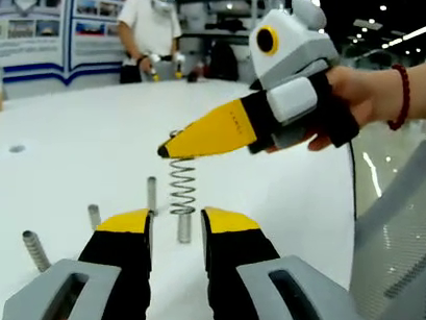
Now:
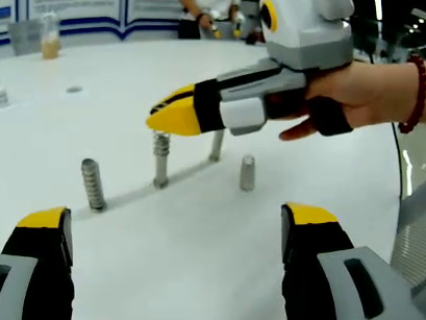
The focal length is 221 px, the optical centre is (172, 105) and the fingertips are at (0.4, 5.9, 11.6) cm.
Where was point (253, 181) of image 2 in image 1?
[189, 233]
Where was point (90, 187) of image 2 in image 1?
[34, 255]
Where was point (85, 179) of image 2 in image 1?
[29, 249]
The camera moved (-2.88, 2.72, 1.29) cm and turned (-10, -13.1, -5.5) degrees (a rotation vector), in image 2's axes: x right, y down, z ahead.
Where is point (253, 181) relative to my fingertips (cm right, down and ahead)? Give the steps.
Same point in image 1: (189, 233)
Lens distortion: too large to triangulate
Depth ≈ 22.8 cm
Right of the camera ≈ 9.2 cm
Down from the camera ≈ 8.6 cm
From the fingertips = (right, down, depth) - fingertips = (9.2, 8.6, 22.8) - (0.4, 5.9, 11.6) = (8.8, 2.7, 11.2) cm
Would closing now pinch that exact spot? no
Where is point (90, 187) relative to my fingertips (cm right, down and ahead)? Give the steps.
Same point in image 1: (34, 255)
Lens distortion: too large to triangulate
Depth ≈ 17.2 cm
Right of the camera ≈ -7.1 cm
Down from the camera ≈ 7.0 cm
From the fingertips = (right, down, depth) - fingertips = (-7.1, 7.0, 17.2) - (0.4, 5.9, 11.6) = (-7.5, 1.1, 5.6) cm
Would closing now pinch that exact spot? no
